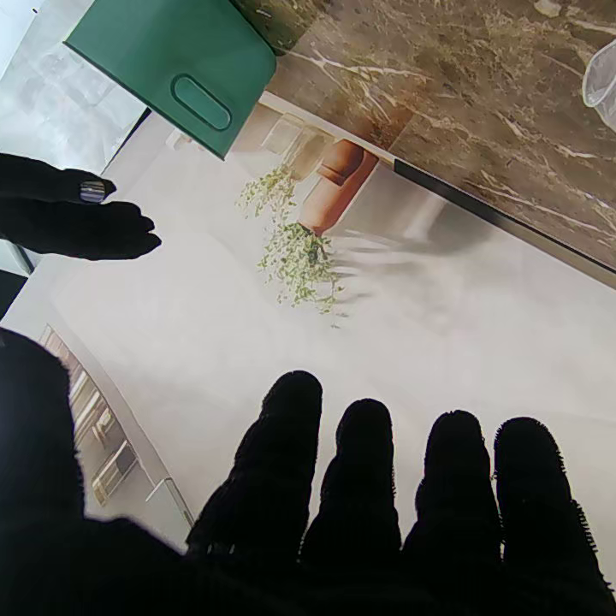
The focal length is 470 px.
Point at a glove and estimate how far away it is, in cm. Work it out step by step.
Position in the image: (29, 202)
Opposite edges: (8, 240), (36, 160)
Apparent size = √((36 − 8)² + (240 − 160)²) = 85 px
Real size ≈ 6.4 cm
Depth = focal length × real size / apparent size = 470 × 6.4 / 85 = 35.4 cm
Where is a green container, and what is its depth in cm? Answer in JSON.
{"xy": [177, 48], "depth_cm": 50.2}
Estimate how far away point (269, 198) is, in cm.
84.2
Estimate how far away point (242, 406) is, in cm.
75.1
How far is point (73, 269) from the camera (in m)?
1.076
